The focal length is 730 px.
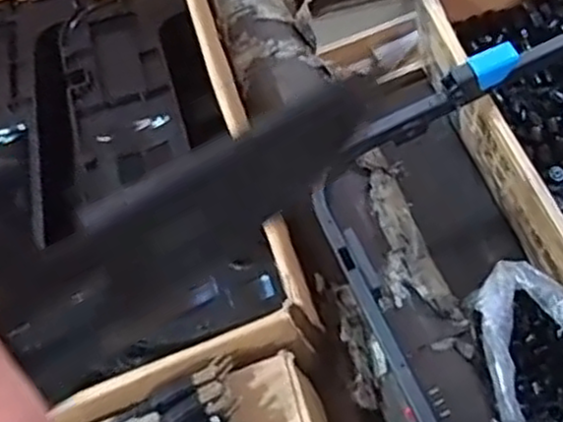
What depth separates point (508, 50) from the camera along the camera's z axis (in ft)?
2.458

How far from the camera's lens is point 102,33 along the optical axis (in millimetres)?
951

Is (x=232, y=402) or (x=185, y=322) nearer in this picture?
(x=232, y=402)

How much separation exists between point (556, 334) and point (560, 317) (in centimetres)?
2.8

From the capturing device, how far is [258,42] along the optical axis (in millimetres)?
890

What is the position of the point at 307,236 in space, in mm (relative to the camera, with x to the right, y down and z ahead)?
(30, 26, 771)

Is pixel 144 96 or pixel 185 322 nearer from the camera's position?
pixel 185 322

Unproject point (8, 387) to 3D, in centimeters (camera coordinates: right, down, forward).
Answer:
(-7.3, 4.8, 22.8)

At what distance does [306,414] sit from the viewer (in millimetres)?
663

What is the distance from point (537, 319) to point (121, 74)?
0.562m

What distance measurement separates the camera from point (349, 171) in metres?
0.801

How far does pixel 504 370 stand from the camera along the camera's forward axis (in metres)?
0.712

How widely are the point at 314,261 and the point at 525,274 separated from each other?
0.725 feet

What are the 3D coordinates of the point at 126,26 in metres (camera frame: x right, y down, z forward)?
(-0.187, -0.233, 0.951)

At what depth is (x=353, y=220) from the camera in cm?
76.1

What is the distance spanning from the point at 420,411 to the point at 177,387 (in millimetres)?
210

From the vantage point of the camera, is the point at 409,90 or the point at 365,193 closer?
the point at 365,193

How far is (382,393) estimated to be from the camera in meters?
0.718

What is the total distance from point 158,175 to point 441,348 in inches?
13.37

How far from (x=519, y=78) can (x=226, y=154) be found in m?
0.456

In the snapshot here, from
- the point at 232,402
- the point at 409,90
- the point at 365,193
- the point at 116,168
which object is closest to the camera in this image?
the point at 232,402

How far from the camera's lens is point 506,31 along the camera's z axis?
0.986m

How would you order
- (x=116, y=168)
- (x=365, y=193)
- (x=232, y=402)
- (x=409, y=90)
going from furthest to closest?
(x=409, y=90) > (x=116, y=168) > (x=365, y=193) > (x=232, y=402)
